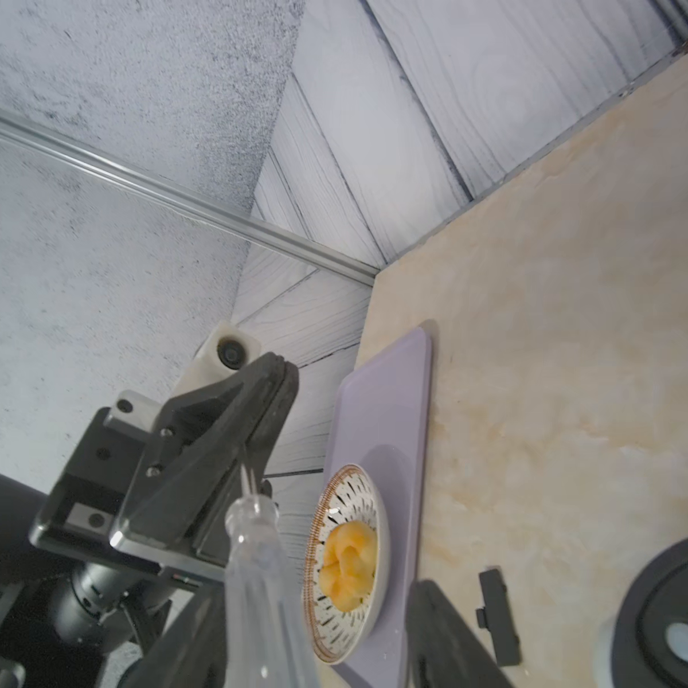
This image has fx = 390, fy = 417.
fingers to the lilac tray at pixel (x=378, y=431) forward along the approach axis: 33.8 cm
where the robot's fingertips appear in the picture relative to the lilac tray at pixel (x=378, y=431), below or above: below
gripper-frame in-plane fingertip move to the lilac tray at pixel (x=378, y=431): right by 6.8 cm; down by 20.4 cm
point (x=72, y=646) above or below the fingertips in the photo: below
